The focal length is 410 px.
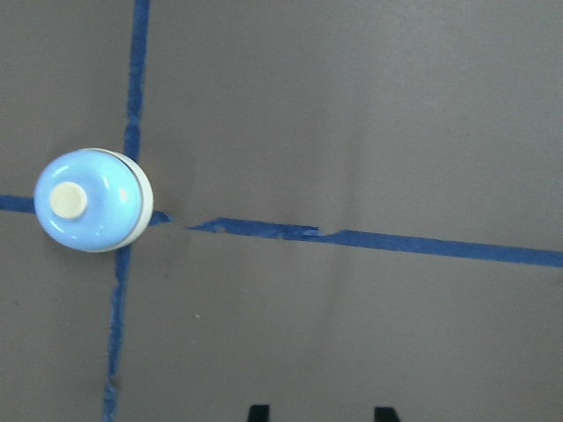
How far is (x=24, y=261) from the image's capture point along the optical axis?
266mm

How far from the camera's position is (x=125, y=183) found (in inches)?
9.15

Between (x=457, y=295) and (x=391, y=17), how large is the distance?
0.183m

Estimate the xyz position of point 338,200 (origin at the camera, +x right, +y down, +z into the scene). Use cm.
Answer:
(3.6, -0.6, 26.1)

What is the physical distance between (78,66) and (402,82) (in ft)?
0.687

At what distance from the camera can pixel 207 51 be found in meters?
0.263

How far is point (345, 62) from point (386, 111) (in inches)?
1.60

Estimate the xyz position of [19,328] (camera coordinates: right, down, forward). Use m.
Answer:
(-0.173, 0.078, 0.267)

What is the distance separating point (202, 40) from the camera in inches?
10.34

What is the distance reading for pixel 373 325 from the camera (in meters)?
0.262

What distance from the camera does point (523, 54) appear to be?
0.844ft

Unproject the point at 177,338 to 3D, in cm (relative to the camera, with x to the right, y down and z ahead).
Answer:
(-6.9, 8.4, 26.5)

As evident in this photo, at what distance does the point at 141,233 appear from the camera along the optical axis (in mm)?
265

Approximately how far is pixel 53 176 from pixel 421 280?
0.230 m

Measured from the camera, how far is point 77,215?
0.221 metres

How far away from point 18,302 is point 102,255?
6.5cm

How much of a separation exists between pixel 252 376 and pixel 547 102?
0.847 feet

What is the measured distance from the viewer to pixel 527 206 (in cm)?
25.9
